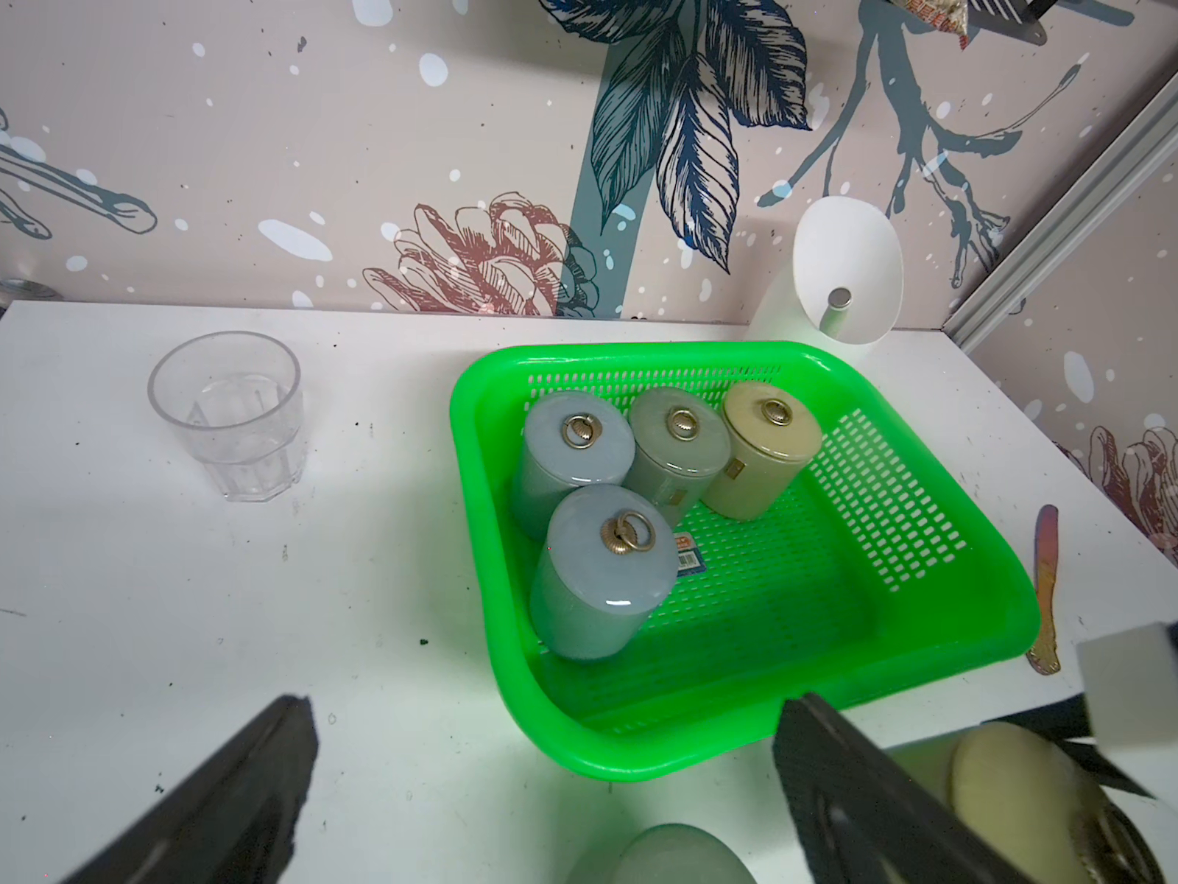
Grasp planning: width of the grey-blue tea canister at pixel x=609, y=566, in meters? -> 0.071 meters
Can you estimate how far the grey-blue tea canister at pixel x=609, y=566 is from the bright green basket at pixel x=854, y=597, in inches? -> 10.9 inches
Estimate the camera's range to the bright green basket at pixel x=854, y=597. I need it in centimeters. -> 41.3 centimeters
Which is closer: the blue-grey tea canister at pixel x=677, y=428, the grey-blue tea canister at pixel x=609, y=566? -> the grey-blue tea canister
